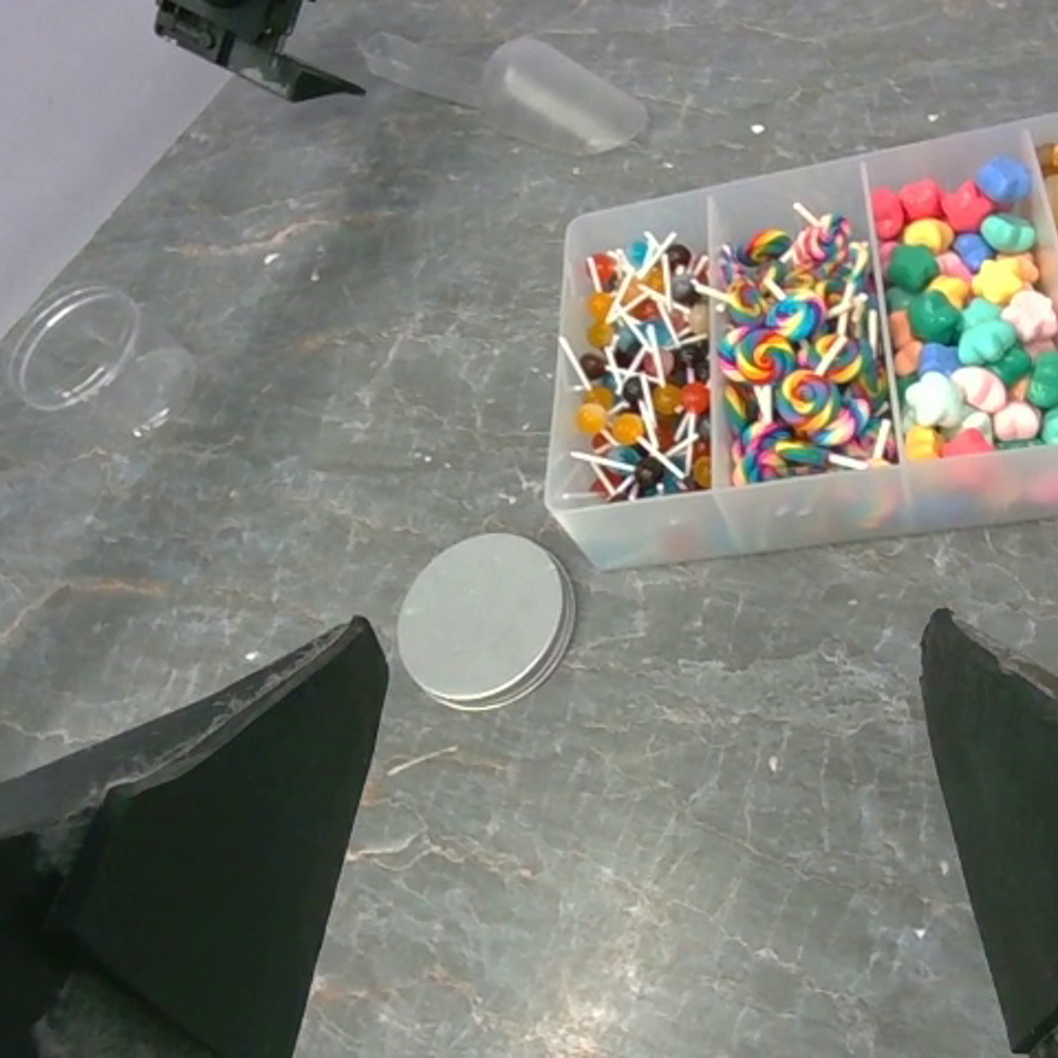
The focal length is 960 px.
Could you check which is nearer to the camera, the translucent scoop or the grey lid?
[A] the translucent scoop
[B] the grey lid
[B] the grey lid
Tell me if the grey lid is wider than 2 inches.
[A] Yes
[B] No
[A] Yes
